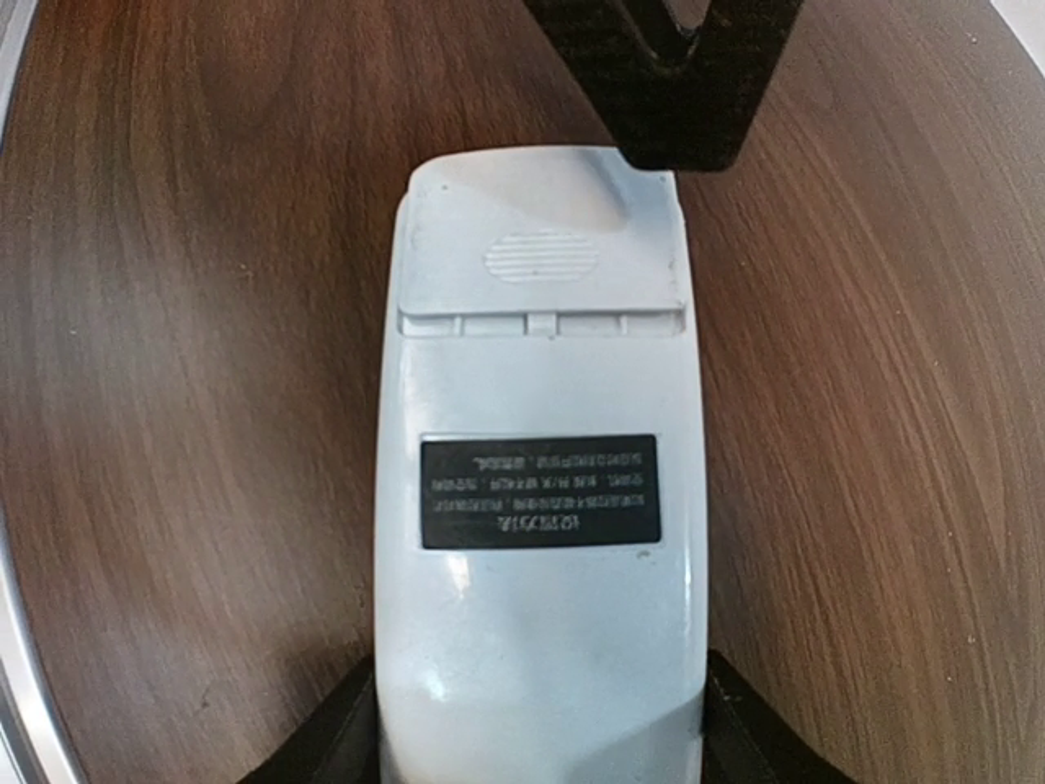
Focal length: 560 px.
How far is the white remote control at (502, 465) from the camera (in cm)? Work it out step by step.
Real span ≈ 5.2 cm
Edges: (377, 465), (704, 465)
Apparent span = 704 - 377 = 327 px
Depth = focal length * real span / apparent span = 560 * 5.2 / 327 = 8.9 cm
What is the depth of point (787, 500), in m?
0.124
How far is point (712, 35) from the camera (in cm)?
5.2
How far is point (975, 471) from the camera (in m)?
0.145
